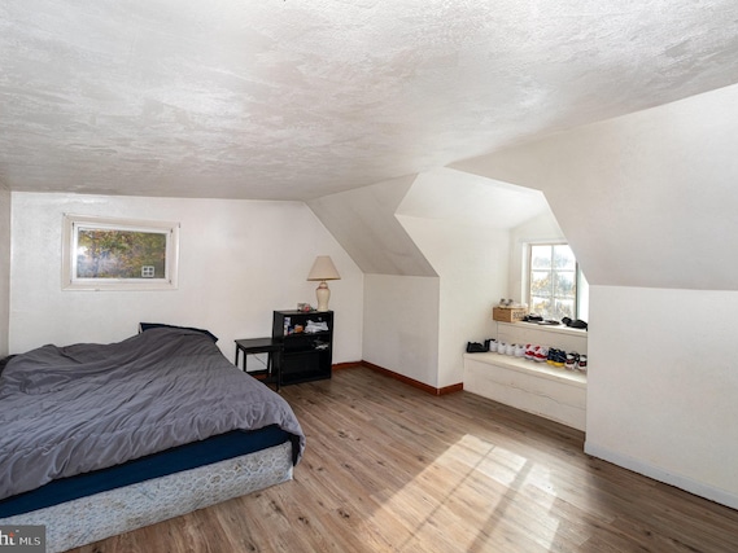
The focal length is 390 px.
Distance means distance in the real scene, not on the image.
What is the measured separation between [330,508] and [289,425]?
1.83 feet

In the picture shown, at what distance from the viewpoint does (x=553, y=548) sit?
6.66 ft

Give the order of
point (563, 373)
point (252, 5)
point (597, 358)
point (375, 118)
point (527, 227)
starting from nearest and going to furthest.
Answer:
1. point (252, 5)
2. point (375, 118)
3. point (597, 358)
4. point (563, 373)
5. point (527, 227)

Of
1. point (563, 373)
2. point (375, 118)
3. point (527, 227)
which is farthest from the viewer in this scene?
point (527, 227)

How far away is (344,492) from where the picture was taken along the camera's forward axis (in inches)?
99.1

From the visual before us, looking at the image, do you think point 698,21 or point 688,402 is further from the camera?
point 688,402

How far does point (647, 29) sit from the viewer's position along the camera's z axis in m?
1.19

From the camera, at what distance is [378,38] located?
3.93 feet

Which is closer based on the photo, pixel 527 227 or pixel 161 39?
pixel 161 39

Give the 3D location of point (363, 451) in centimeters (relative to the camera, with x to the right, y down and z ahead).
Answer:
(-4, 139, 307)

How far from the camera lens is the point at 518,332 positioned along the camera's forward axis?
4.61 metres

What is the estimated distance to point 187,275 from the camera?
4.41 m

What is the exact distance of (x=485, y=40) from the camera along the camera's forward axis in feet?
4.05

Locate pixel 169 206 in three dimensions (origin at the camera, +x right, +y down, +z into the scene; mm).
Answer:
(-2200, -771, 4295)

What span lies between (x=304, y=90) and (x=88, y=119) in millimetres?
1080

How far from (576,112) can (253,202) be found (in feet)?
12.4

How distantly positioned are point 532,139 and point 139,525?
3153mm

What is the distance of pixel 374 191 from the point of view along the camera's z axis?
3.85 meters

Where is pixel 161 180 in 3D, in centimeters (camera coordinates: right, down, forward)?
(-176, -81, 330)

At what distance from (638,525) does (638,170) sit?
6.77 feet

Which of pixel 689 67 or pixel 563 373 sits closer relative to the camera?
pixel 689 67

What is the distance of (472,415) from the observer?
12.6ft

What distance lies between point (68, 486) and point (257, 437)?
0.97 metres
